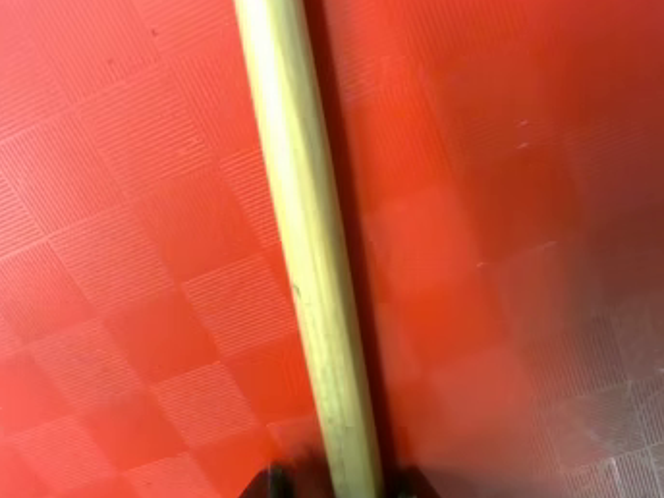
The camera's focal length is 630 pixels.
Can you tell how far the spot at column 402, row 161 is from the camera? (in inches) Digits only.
2.9
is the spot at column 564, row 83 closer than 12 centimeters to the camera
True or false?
True
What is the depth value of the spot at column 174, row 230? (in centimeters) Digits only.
8.1
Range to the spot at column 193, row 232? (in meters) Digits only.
0.081
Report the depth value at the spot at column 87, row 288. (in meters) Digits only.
0.085
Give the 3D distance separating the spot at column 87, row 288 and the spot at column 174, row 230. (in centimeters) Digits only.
1.5
